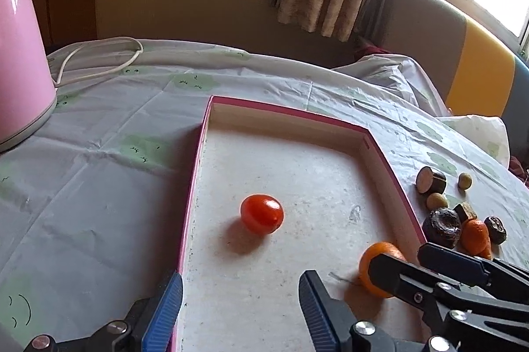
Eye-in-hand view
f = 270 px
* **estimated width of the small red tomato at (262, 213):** 30 mm
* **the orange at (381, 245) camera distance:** 171 mm
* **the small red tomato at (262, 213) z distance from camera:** 180 mm
